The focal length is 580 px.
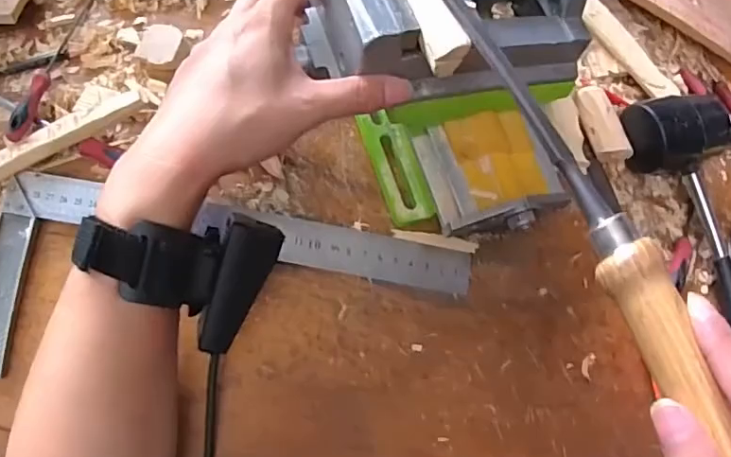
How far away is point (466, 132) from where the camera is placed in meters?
0.344

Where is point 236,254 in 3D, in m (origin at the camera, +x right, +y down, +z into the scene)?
(-0.063, 0.012, 0.281)

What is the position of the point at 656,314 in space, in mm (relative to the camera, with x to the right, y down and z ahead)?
(109, 30, 197)

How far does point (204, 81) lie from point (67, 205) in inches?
5.20

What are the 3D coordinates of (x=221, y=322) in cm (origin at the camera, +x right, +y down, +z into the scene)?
(-7.3, 4.6, 28.5)

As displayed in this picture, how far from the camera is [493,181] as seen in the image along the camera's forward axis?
13.29 inches

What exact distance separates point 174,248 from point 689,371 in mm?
219

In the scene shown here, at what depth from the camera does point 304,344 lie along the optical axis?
330 mm

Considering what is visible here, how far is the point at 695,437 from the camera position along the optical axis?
0.177m

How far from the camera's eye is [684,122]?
374 millimetres

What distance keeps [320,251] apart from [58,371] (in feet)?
0.557

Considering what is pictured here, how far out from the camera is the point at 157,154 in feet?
0.806

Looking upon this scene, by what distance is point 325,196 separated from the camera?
1.196 ft

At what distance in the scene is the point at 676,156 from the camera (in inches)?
14.84

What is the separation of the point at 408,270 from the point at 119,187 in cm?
18.1

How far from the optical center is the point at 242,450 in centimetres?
30.0
